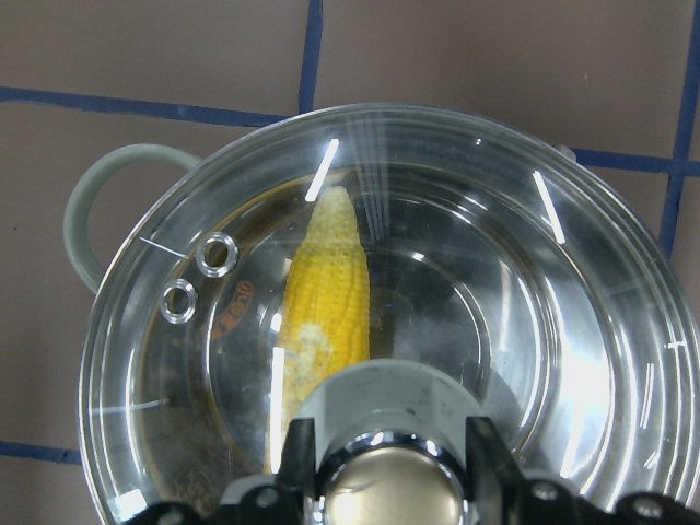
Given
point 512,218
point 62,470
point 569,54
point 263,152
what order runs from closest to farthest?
point 263,152 < point 512,218 < point 569,54 < point 62,470

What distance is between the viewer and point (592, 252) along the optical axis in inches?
8.16

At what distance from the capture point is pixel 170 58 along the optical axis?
12.78 inches

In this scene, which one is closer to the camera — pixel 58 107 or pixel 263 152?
pixel 263 152

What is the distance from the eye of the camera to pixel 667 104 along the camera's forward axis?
0.321m

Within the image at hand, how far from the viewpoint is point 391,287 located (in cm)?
29.3

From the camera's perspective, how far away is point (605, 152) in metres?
0.323

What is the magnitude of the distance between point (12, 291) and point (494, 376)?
0.315 metres

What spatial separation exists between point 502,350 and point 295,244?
12.9 cm

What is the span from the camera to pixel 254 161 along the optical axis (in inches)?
8.08

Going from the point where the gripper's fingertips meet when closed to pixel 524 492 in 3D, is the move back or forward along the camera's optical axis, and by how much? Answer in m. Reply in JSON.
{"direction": "back", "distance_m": 0.049}

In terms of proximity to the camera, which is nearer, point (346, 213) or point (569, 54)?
point (346, 213)

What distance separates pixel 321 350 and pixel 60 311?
0.206 meters

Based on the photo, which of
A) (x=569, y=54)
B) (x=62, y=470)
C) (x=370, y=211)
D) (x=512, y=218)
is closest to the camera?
(x=512, y=218)

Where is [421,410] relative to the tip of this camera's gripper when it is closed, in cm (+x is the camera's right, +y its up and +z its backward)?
(1.0, 1.0, -0.2)

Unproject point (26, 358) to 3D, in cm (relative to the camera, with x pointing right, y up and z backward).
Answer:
(-22.0, -6.5, -34.2)

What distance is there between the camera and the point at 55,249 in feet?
1.100

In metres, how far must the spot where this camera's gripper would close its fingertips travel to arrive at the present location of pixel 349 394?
0.021

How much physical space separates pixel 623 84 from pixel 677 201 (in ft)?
0.270

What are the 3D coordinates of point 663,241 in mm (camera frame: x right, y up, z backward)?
(200, 14, -327)

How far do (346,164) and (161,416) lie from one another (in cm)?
13.9

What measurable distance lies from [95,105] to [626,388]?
1.115 ft

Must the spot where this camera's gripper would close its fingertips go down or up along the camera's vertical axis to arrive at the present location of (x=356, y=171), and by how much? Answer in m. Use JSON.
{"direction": "up", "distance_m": 0.098}

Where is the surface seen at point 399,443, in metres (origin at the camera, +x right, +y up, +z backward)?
(0.013, -0.051, -0.145)

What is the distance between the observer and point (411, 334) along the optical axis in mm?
295

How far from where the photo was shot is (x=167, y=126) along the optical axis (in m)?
0.328

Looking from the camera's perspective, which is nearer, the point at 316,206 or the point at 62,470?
the point at 316,206
